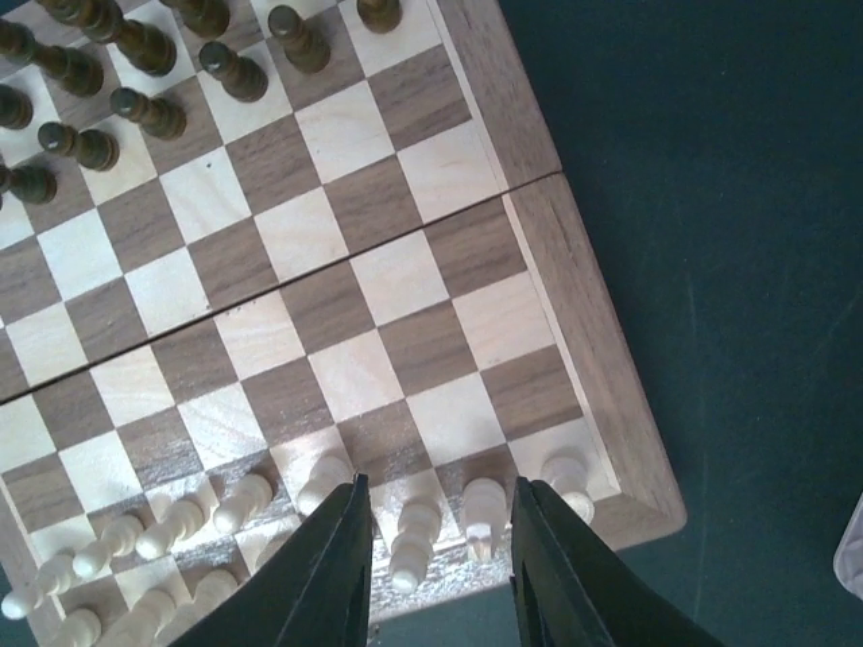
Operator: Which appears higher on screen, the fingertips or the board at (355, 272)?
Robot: the board at (355, 272)
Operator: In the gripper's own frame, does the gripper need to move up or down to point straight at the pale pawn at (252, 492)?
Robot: down
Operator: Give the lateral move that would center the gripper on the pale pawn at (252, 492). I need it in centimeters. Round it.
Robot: left 7 centimeters
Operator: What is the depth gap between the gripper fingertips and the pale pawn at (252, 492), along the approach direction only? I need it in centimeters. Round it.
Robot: roughly 9 centimeters
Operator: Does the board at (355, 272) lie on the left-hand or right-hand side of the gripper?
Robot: left
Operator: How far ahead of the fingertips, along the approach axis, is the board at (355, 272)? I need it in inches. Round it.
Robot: roughly 5 inches
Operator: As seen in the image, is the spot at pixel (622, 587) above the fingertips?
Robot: no
